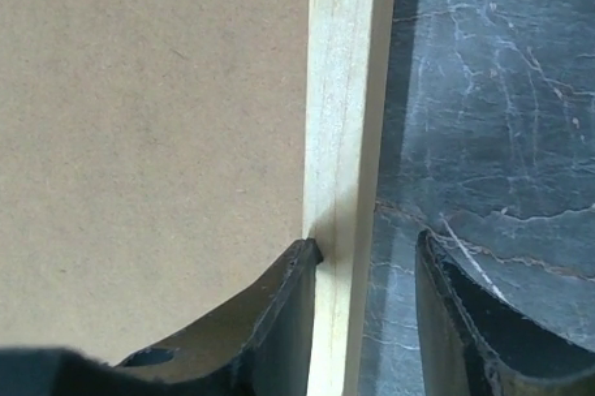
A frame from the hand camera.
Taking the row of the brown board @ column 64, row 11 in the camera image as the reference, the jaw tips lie below it.
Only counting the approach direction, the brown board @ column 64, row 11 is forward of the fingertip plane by 0.06 m.
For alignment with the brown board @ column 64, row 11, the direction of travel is left.
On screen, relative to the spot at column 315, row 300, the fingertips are higher.
